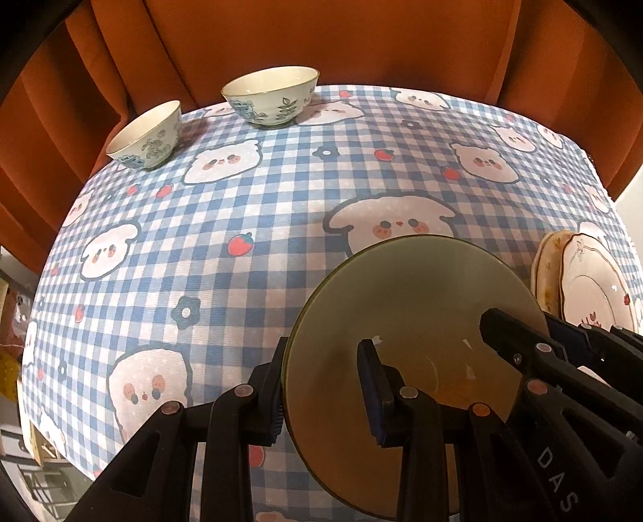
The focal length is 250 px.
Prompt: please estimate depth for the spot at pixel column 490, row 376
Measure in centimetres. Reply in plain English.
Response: The estimated depth of the spot at pixel column 490, row 376 from the camera is 10.8 centimetres.

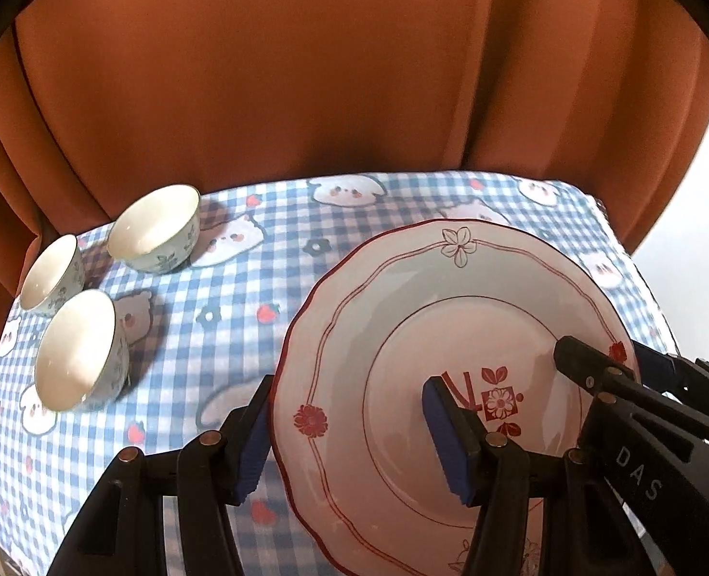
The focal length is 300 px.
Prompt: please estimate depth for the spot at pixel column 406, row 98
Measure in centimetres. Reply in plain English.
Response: The estimated depth of the spot at pixel column 406, row 98 from the camera is 32.9 centimetres.

